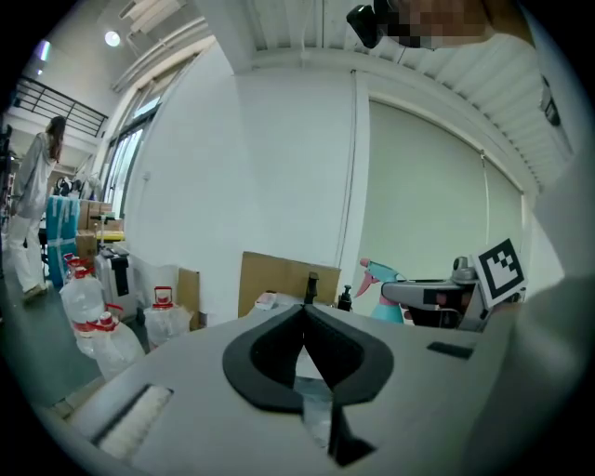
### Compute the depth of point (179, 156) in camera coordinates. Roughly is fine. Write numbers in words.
Eighty-nine centimetres

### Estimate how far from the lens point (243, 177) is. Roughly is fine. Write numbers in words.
Eighty-five centimetres

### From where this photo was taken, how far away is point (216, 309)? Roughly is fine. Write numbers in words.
Eighty-eight centimetres

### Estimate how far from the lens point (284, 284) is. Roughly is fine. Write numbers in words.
Eighty-one centimetres

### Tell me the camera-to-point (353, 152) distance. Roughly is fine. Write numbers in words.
Eighty centimetres

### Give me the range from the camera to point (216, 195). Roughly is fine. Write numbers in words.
Eighty-seven centimetres

